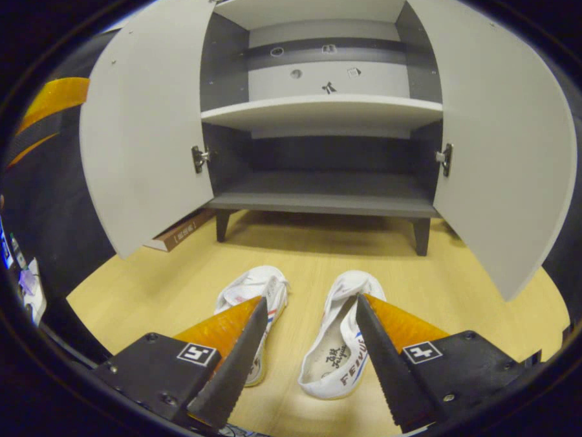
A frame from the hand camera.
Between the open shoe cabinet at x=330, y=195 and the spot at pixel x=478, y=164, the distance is 27.8 centimetres.
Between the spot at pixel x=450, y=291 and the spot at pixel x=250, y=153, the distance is 64.3 centimetres.
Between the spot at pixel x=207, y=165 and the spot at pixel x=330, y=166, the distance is 34.5 centimetres.
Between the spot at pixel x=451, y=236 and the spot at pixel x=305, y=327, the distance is 43.0 centimetres.
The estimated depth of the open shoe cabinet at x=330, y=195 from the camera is 40.0 centimetres.
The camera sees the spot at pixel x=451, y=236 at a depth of 40.7 centimetres.
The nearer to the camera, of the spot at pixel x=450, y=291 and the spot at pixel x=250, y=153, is the spot at pixel x=450, y=291.
